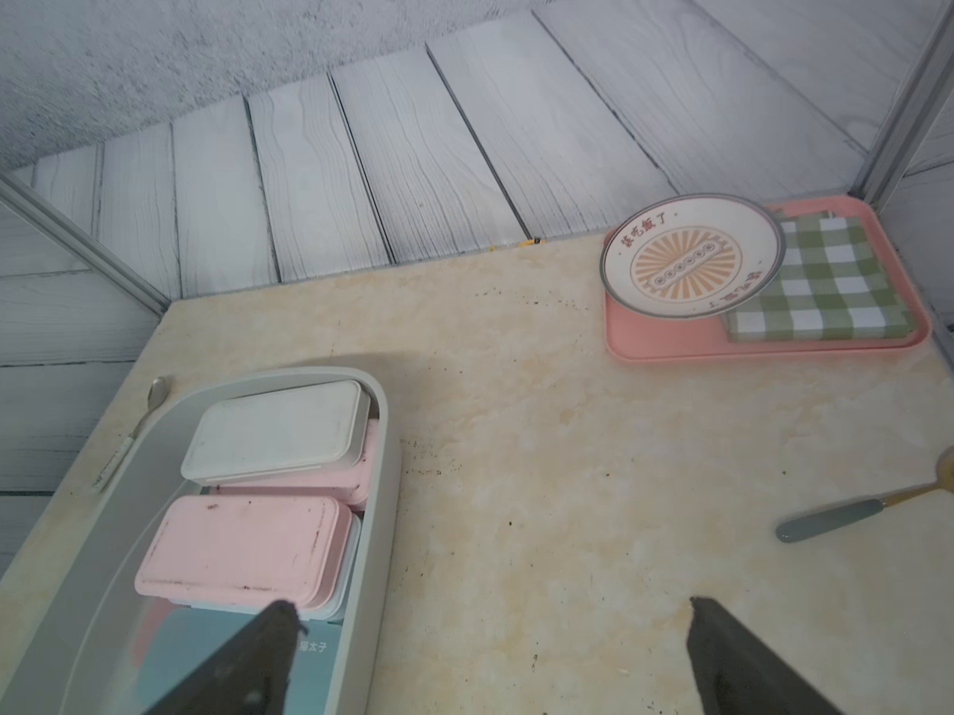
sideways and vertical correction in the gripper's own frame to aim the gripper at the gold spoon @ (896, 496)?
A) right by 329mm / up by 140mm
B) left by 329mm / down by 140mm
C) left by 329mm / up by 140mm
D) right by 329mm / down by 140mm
D)
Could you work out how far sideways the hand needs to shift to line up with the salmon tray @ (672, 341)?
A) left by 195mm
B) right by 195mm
B)
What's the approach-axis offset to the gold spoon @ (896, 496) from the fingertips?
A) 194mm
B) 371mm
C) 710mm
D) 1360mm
A)
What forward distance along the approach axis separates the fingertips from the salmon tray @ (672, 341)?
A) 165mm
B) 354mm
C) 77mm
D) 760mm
B)
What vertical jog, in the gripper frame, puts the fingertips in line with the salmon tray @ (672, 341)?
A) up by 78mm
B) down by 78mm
B)
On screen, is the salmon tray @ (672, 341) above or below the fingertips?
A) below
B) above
B)
